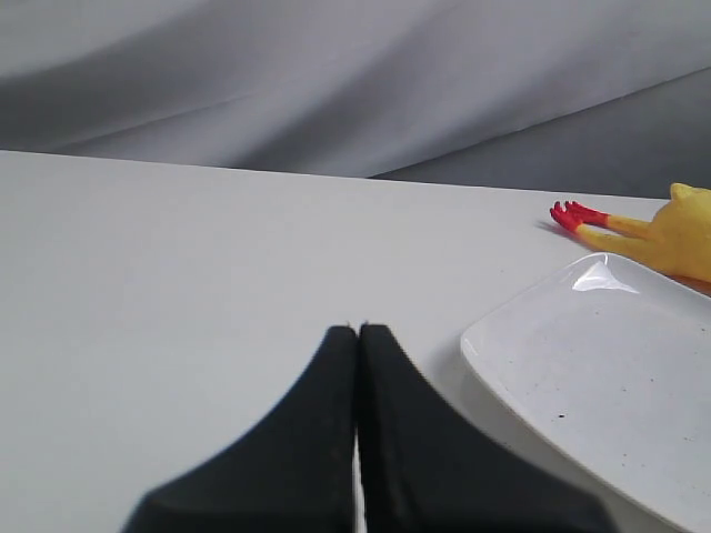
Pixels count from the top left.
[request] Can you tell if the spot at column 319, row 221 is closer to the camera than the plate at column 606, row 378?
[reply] No
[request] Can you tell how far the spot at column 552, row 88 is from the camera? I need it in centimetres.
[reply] 81.3
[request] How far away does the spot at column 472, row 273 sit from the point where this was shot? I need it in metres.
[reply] 0.507
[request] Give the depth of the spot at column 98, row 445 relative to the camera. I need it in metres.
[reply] 0.331
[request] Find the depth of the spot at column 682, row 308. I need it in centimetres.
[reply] 45.3
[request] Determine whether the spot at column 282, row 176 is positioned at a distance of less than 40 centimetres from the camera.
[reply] No
